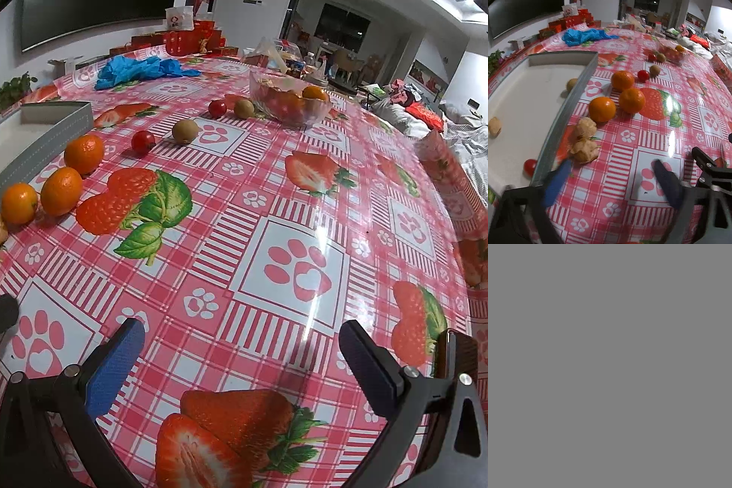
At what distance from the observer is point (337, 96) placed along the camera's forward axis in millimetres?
464

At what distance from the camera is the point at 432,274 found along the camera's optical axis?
177 millimetres

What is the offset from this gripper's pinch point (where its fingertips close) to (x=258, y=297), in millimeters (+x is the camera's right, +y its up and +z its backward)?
(9, 12, -4)

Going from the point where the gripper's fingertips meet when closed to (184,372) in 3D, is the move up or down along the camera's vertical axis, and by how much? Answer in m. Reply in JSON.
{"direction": "down", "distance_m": 0.021}

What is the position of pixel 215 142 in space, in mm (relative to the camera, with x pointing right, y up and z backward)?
(-29, 104, -219)

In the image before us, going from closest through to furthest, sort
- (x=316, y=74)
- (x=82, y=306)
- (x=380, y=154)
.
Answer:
1. (x=82, y=306)
2. (x=380, y=154)
3. (x=316, y=74)

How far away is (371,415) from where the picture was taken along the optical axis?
0.096 m

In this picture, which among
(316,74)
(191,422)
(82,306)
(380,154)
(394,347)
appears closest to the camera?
(191,422)

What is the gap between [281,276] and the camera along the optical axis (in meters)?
0.142

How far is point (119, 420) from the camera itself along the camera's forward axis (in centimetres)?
7.6

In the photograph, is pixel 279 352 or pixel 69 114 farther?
pixel 69 114

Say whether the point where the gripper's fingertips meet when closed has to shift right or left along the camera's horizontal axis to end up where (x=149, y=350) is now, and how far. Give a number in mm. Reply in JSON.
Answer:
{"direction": "left", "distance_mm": 48}

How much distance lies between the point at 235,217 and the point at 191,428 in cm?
13.6

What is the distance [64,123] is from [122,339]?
0.746 feet

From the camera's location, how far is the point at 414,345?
128 mm

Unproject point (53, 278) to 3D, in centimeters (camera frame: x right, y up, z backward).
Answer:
(-12.2, -2.0, -10.9)

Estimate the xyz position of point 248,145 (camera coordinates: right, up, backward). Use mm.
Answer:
(5, 104, -226)

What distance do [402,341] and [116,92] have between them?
1.615 ft

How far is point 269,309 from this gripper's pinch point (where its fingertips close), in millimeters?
16

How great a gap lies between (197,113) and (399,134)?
494 mm

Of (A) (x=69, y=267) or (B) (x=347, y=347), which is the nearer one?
(B) (x=347, y=347)

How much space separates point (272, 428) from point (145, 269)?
113 mm

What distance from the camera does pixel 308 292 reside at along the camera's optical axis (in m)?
0.139

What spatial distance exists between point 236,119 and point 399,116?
6.926ft

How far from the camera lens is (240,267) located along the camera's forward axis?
141 millimetres

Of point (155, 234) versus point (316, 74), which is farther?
point (316, 74)

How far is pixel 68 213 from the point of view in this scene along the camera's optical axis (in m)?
0.139
